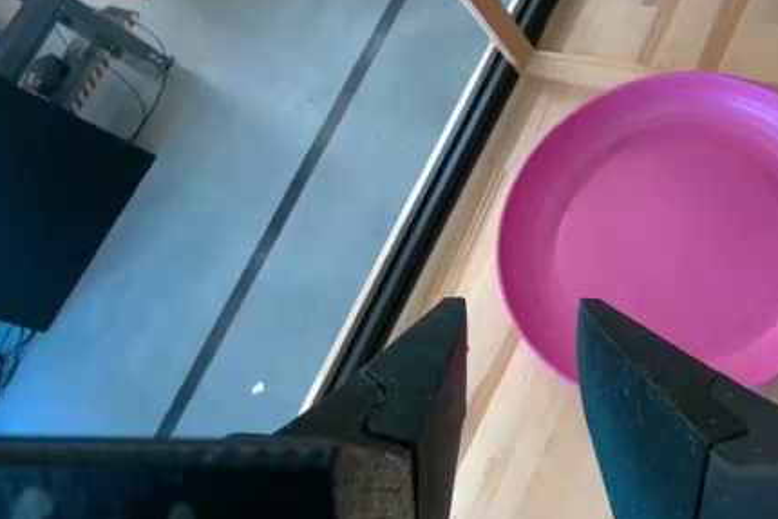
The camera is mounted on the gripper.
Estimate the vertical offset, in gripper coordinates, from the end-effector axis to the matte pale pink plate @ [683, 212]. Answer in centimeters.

Down by 5.4 cm.

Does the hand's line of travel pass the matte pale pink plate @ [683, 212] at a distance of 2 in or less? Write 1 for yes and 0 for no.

0

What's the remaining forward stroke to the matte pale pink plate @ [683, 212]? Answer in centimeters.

Approximately 22.6 cm.

